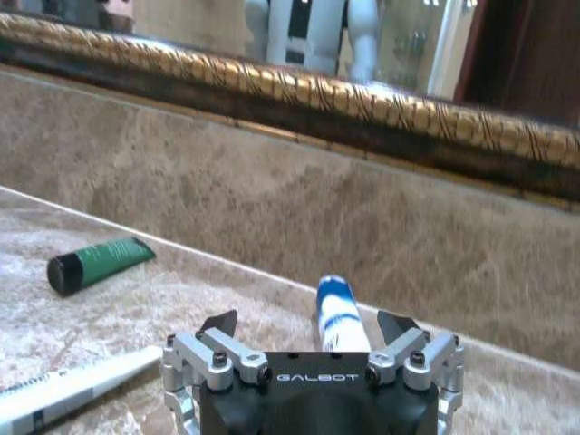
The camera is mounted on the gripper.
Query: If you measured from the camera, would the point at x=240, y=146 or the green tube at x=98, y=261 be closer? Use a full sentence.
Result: Between the point at x=240, y=146 and the green tube at x=98, y=261, the one that comes first in depth is the green tube at x=98, y=261.
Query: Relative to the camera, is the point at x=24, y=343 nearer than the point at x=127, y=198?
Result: Yes.
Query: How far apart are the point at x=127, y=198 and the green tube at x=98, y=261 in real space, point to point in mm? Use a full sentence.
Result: The vector from the point at x=127, y=198 to the green tube at x=98, y=261 has a length of 113 millimeters.
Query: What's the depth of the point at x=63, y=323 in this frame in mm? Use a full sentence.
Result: The point at x=63, y=323 appears at a camera distance of 240 millimeters.
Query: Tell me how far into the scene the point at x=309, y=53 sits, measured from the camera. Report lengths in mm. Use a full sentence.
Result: The photo places the point at x=309, y=53 at a depth of 1074 millimeters.
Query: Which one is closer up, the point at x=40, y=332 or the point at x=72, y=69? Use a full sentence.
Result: Of the point at x=40, y=332 and the point at x=72, y=69, the shallower in depth is the point at x=40, y=332.
